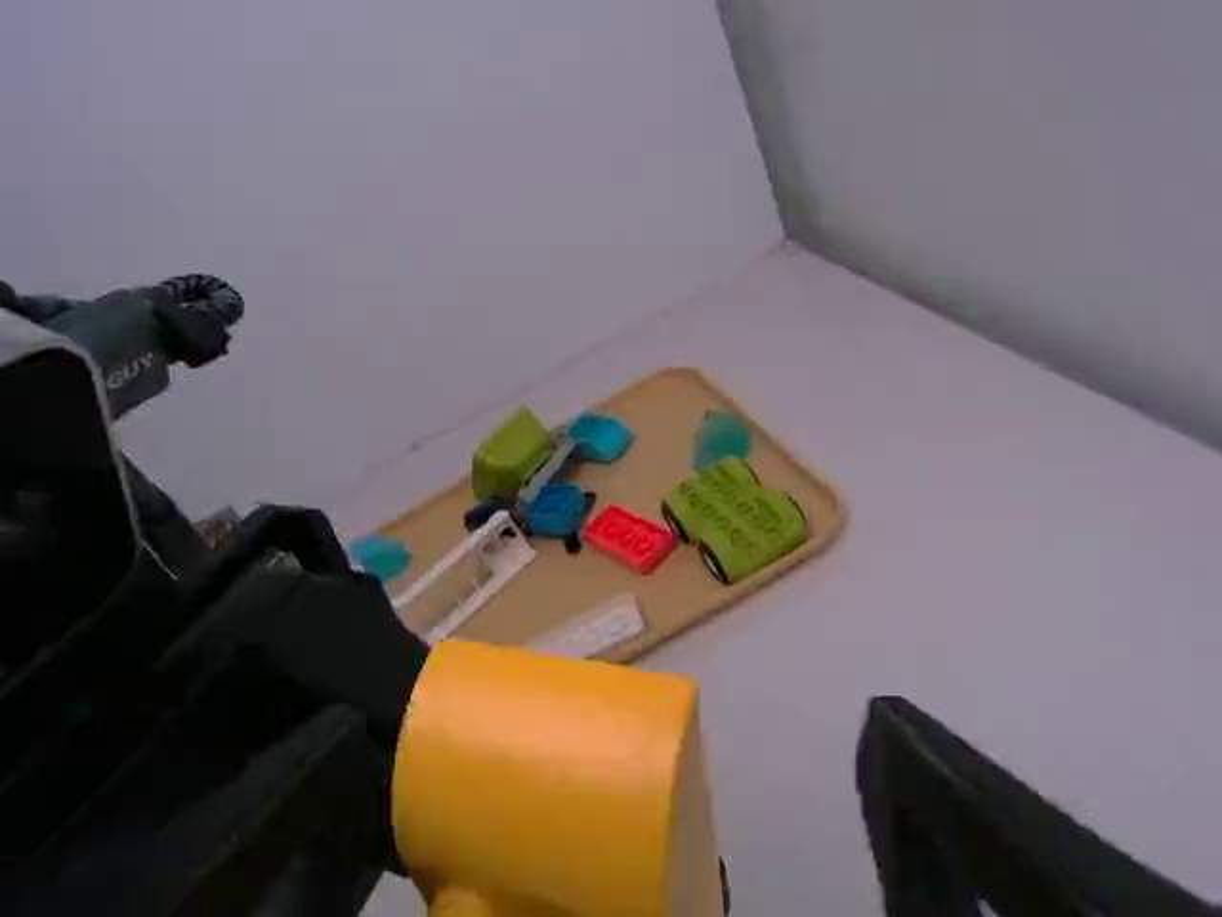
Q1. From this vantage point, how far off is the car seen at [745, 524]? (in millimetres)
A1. 447 millimetres, roughly.

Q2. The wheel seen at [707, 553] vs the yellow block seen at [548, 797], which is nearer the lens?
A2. The yellow block is closer.

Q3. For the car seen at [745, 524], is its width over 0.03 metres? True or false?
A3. True.

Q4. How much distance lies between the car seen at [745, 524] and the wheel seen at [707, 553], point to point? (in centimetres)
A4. Straight line: 2.9 centimetres.

